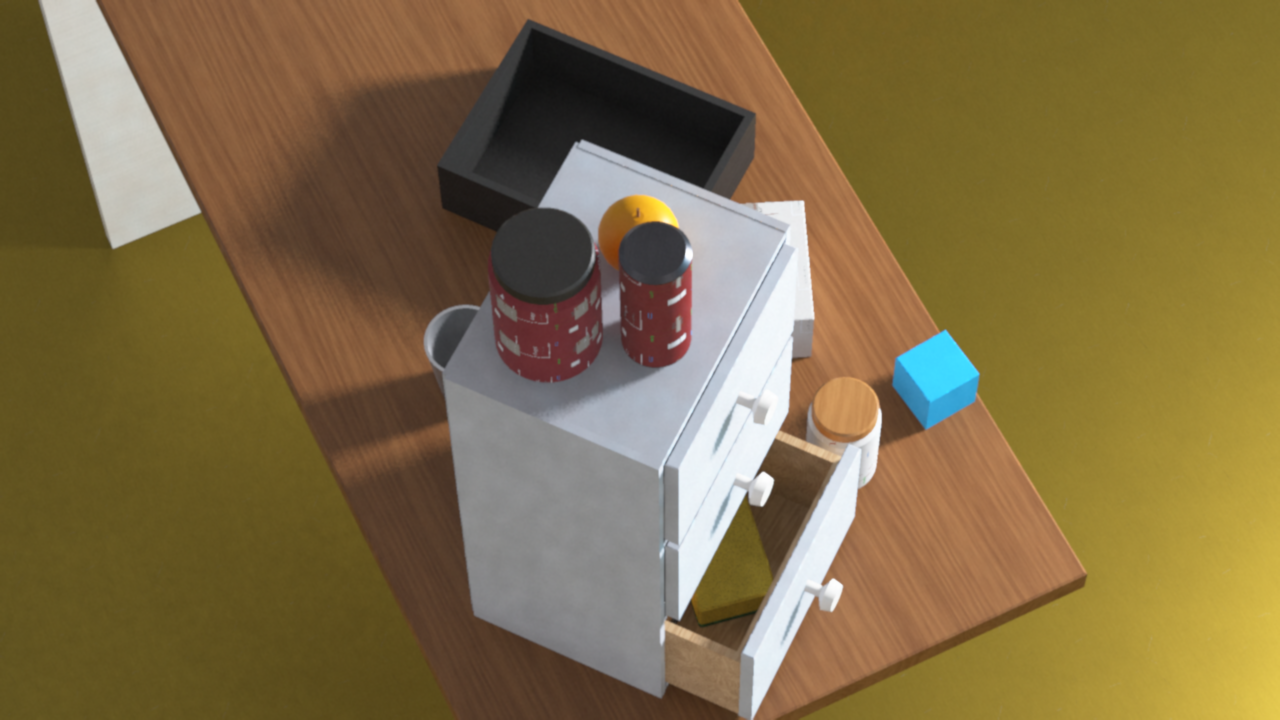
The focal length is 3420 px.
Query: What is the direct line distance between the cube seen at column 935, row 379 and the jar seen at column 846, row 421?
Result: ~12cm
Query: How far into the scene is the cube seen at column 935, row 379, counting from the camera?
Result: ~299cm
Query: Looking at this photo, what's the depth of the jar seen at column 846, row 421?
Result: ~290cm
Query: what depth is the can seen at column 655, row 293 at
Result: ~246cm
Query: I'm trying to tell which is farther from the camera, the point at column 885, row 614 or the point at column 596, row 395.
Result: the point at column 885, row 614
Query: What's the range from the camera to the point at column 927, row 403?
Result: ~298cm
